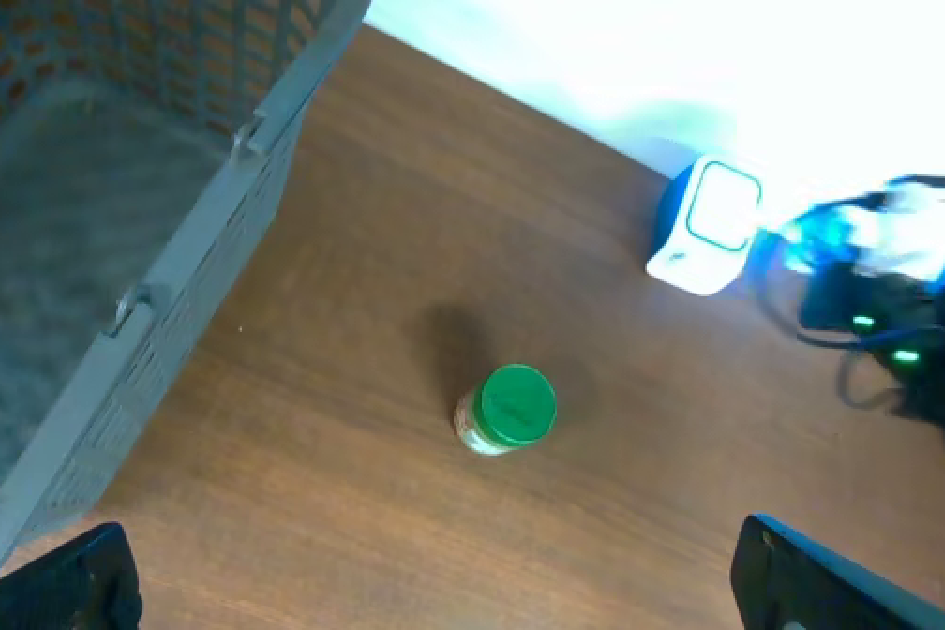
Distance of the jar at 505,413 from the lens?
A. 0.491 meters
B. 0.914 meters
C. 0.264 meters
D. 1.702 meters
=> A
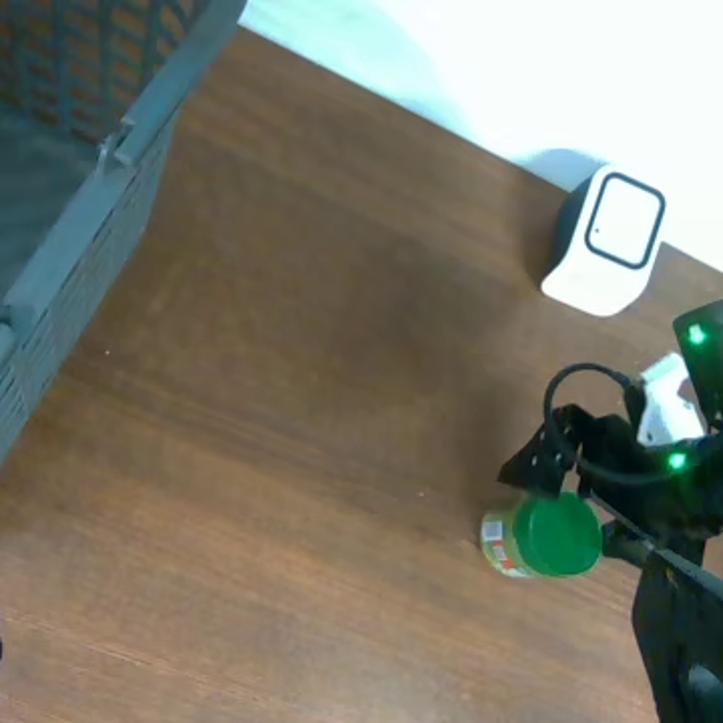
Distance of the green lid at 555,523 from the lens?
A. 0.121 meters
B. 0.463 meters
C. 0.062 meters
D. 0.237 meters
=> B
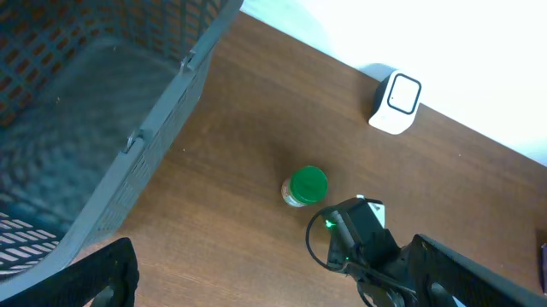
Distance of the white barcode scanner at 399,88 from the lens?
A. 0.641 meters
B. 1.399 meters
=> A
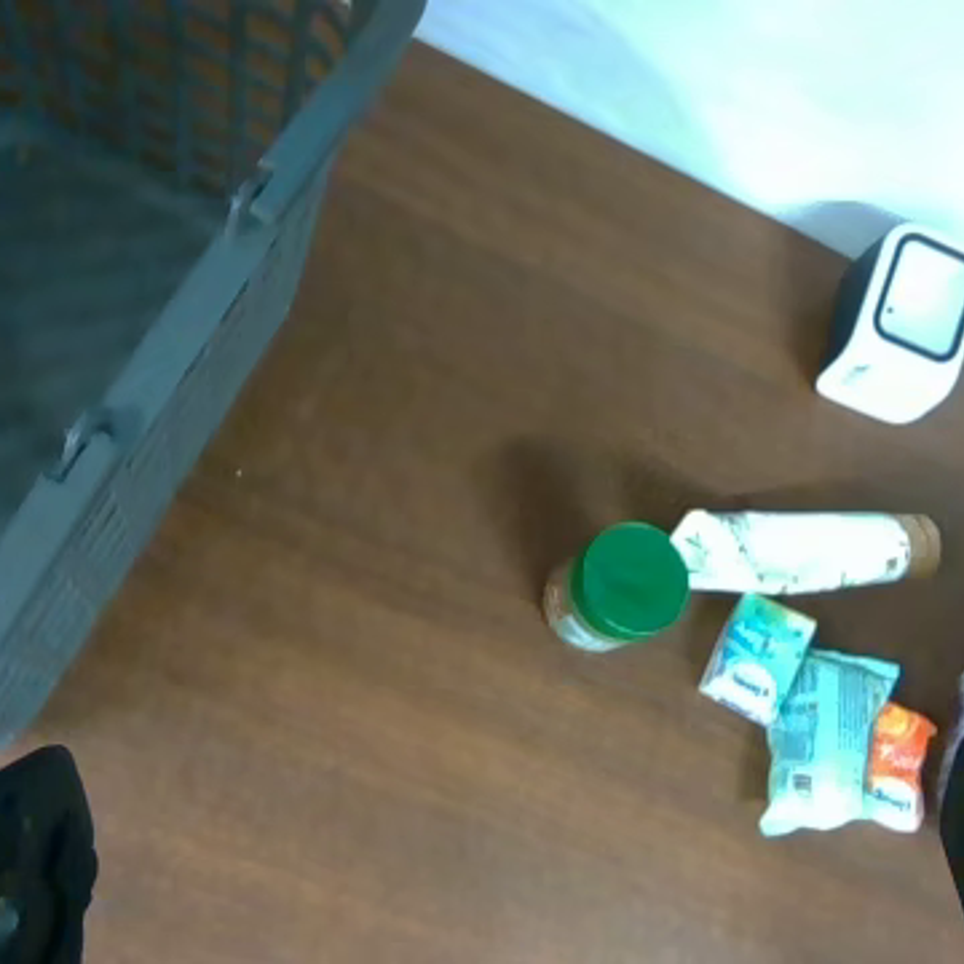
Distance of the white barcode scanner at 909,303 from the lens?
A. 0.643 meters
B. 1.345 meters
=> A
